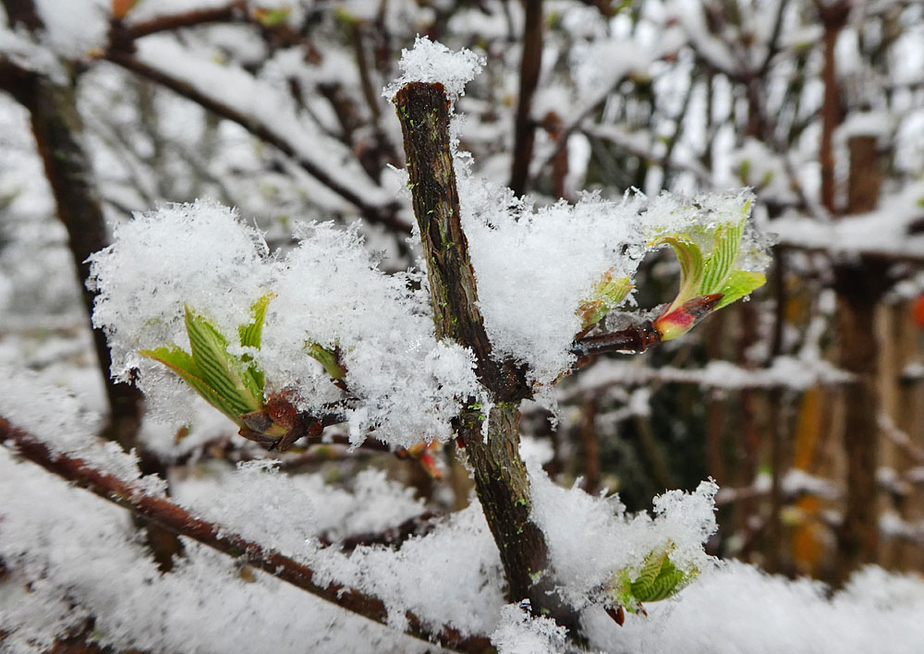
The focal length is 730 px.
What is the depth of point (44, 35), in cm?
22.9
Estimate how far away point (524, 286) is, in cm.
12.1
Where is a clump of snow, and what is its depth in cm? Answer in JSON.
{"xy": [296, 318], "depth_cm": 11.1}
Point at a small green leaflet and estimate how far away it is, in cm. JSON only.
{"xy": [706, 272], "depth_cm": 12.2}
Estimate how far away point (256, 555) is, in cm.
11.4
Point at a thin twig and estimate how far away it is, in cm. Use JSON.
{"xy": [266, 136], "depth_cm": 29.9}
